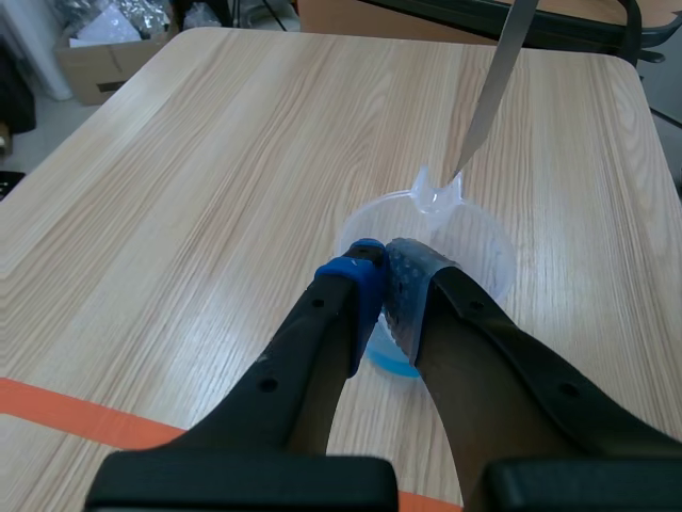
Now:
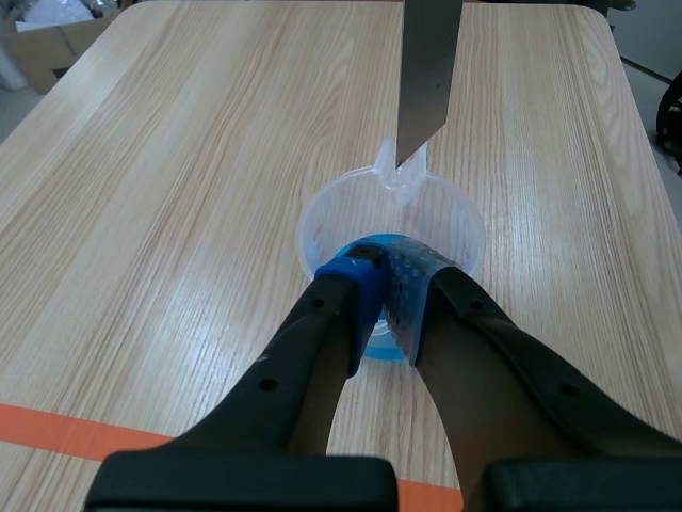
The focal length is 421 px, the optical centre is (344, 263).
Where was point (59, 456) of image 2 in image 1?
[89, 442]
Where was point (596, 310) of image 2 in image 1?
[617, 345]
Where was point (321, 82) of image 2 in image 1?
[358, 110]
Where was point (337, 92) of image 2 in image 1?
[373, 120]
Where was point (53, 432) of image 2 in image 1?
[86, 419]
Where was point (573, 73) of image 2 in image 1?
[602, 117]
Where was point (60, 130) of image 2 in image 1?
[111, 138]
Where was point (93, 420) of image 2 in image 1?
[123, 411]
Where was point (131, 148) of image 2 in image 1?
[176, 159]
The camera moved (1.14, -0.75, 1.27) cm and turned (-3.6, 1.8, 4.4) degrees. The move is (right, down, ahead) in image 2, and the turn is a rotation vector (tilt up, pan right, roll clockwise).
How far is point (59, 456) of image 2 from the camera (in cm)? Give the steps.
Same point in image 1: (89, 442)
Lens distortion: small
With the camera's turn undone = (89, 442) rotated by (3.6, -1.8, -4.4) degrees = (91, 434)
Parallax in x = 91 − 59 = 32 px
Pixels from centre = 91 − 344 = -253 px
Depth = (focal length × move right − pixels from centre × move ahead) / parallax = (421 × 1.14 − (-253) × 1.27) / 32 = (479.94 − (-321.31)) / 32 = 801.25 / 32 = 25.0 cm
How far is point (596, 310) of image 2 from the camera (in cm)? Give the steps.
Same point in image 1: (617, 345)
Lens distortion: small
With the camera's turn undone = (617, 345) rotated by (3.6, -1.8, -4.4) degrees = (601, 297)
Parallax in y = 297 − 310 = -13 px
Pixels from centre = 297 − 263 = 34 px
Depth = (focal length × move down − pixels from centre × move ahead) / parallax = (421 × (-0.75) − 34 × 1.27) / (-13) = (-315.75 − 43.18) / (-13) = -358.93 / (-13) = 27.6 cm
